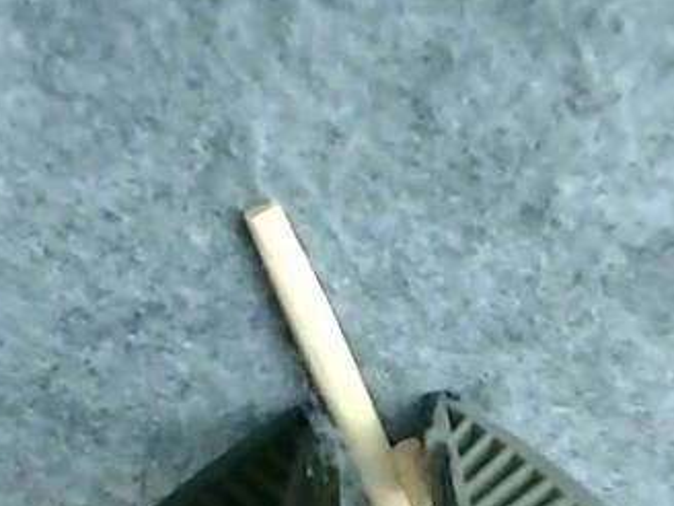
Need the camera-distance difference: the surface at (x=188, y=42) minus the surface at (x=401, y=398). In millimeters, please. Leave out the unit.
-21
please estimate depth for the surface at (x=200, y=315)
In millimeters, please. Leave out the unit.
131
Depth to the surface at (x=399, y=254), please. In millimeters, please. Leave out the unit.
128
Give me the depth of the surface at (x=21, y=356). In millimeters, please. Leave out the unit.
134
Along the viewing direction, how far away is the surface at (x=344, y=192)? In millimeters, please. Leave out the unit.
124
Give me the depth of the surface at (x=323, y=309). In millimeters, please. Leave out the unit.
127
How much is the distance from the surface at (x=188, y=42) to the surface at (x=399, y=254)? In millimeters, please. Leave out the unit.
39
